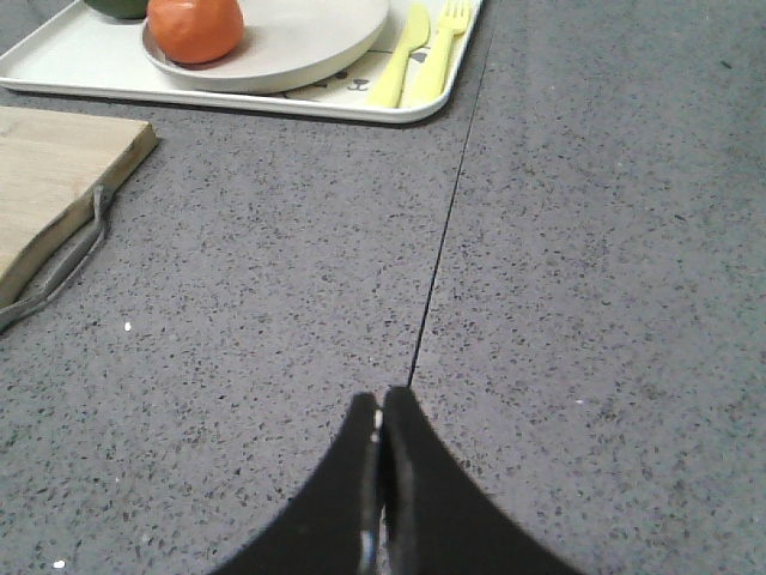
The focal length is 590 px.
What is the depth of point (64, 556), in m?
0.231
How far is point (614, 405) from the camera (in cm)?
25.4
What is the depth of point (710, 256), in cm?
30.5
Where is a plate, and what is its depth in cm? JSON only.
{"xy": [296, 42], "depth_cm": 49.8}
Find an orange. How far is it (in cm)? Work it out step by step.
Position in the image: (195, 30)
Opposite edges: (150, 31), (243, 31)
Size in pixels = 243 - 150 = 93 px
Physical size ≈ 6.9 cm
Depth = focal length · physical size / size in pixels = 590 · 6.9 / 93 = 43.8 cm
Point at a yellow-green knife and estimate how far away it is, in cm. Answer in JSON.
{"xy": [387, 90], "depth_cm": 42.6}
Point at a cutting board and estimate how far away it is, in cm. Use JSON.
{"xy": [56, 155], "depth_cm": 38.8}
